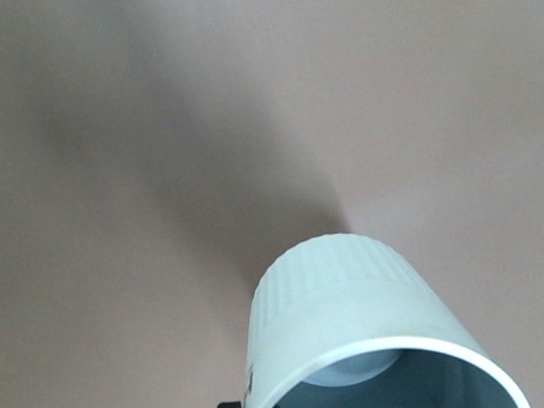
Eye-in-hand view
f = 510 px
(1) Which object, the point at (17, 283) or the point at (428, 395), has more distance to the camera?
Solution: I'd go with the point at (17, 283).
(2) i need the depth for the point at (244, 324)
Solution: Roughly 0.294 m.
(3) The point at (17, 283) is how far from the point at (428, 395)?
Solution: Roughly 0.233 m.
